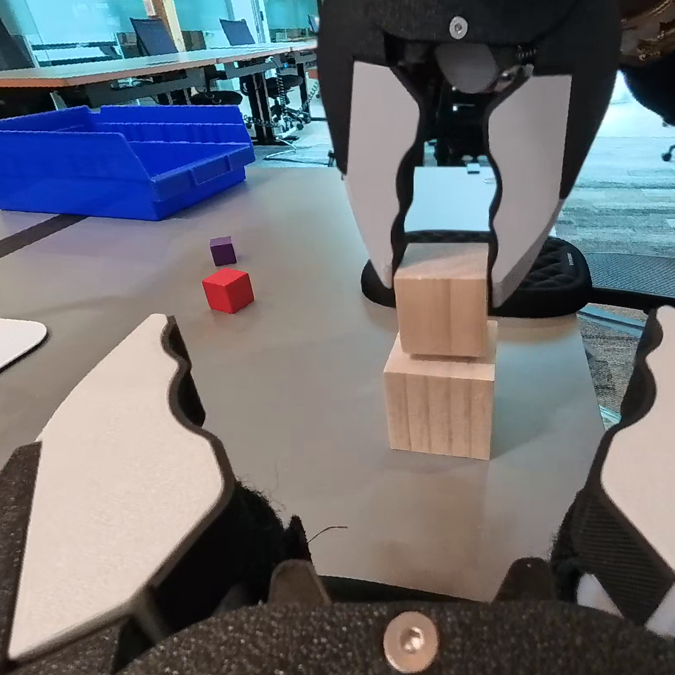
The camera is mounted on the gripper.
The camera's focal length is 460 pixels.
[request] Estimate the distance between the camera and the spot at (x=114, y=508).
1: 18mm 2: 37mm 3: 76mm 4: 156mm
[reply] 3
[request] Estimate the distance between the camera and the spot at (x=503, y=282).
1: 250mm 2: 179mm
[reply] 2
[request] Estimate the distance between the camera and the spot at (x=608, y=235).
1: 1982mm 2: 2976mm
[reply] 1
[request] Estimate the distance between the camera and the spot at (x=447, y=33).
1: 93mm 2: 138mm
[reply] 2
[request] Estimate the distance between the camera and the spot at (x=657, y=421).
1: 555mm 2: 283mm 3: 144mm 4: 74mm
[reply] 4
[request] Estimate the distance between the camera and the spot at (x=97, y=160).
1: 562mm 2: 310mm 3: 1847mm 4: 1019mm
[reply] 1
